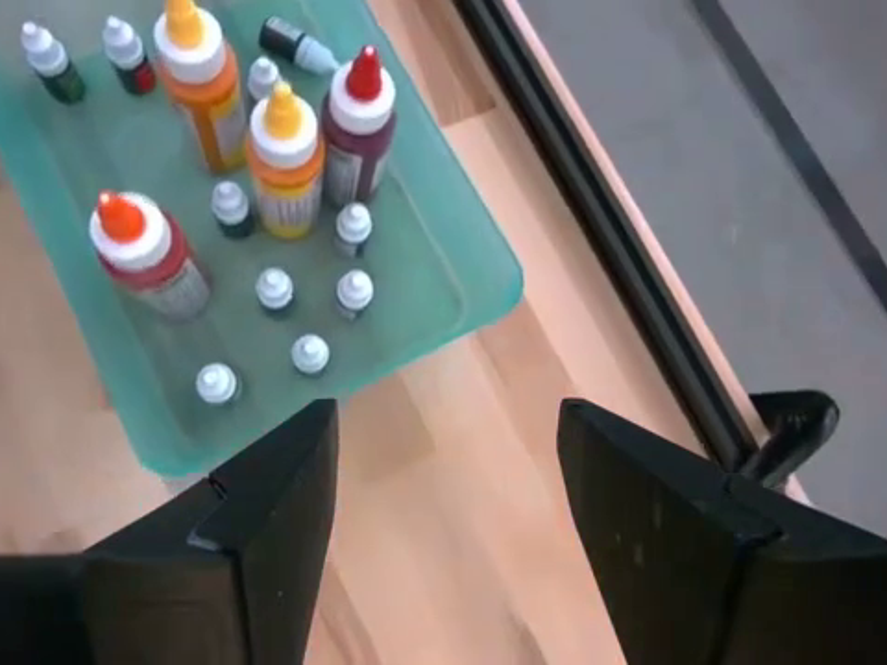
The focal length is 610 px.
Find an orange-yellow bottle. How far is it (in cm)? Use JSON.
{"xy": [200, 71], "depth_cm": 25.3}
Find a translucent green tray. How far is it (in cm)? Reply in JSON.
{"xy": [106, 145], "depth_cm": 33.2}
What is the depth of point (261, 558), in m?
0.06
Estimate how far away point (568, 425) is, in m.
0.11
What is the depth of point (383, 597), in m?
0.31
